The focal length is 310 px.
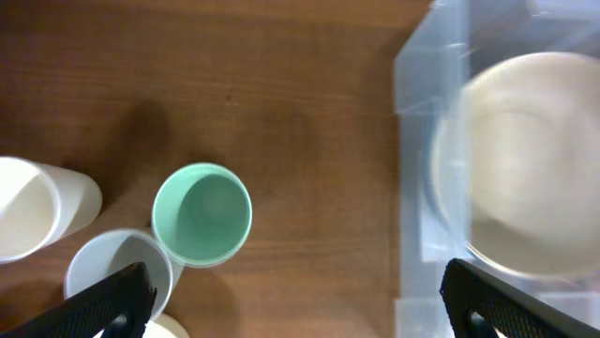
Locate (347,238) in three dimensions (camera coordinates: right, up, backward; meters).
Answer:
(0.050, -0.075, -0.331)

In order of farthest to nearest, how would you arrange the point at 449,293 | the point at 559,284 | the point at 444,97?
the point at 559,284, the point at 444,97, the point at 449,293

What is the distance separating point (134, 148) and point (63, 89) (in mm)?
94

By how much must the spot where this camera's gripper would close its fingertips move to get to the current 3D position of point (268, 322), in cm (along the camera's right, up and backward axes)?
(-3.4, -12.7, -22.4)

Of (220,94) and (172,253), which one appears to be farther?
(220,94)

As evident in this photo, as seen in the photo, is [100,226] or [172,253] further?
[100,226]

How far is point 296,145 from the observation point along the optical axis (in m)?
0.330

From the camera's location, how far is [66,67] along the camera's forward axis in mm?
310

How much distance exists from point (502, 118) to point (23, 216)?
49.0 cm

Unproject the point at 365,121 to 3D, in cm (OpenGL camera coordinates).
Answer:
(7.1, 5.4, -33.8)

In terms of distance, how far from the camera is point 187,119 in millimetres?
319

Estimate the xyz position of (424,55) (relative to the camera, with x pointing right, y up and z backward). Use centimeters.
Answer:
(10.7, 10.0, -26.5)

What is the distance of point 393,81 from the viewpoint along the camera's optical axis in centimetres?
34.2

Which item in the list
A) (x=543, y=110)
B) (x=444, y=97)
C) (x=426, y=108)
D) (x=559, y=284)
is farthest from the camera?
(x=559, y=284)

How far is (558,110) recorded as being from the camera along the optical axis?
1.042 feet

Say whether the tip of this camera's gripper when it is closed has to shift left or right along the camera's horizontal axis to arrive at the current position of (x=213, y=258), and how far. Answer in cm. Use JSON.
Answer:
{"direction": "left", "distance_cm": 6.8}

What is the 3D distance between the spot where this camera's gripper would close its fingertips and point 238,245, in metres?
0.150

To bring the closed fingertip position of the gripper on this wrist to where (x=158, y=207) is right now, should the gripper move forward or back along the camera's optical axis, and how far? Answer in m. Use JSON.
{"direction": "forward", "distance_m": 0.141}

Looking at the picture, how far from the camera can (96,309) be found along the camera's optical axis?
2.73 inches

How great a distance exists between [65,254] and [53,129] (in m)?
0.128

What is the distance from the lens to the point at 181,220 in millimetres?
283

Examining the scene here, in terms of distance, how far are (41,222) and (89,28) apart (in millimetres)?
199

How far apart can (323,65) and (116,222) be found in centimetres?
27.3

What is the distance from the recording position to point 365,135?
13.28 inches

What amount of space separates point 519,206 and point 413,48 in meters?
0.221

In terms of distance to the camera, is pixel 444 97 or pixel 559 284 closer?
pixel 444 97

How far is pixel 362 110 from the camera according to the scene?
338 mm
